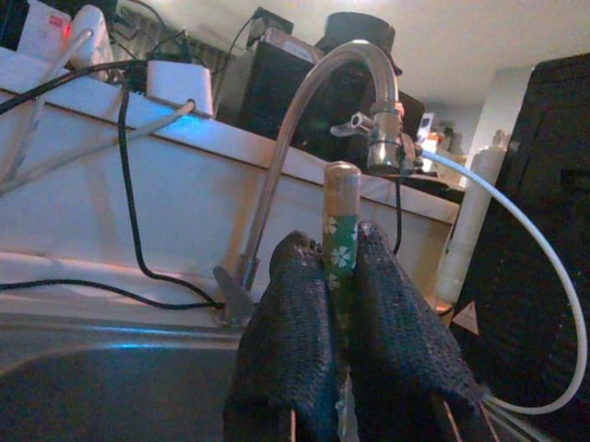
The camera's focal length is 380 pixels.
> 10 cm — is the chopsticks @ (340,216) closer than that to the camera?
Yes
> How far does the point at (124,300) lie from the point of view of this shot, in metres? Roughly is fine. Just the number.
0.44
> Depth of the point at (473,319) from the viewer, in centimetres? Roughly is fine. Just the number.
53
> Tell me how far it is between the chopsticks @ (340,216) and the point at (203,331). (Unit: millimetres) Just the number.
392
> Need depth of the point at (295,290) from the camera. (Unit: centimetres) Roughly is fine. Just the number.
7
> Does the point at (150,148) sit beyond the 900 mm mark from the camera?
No
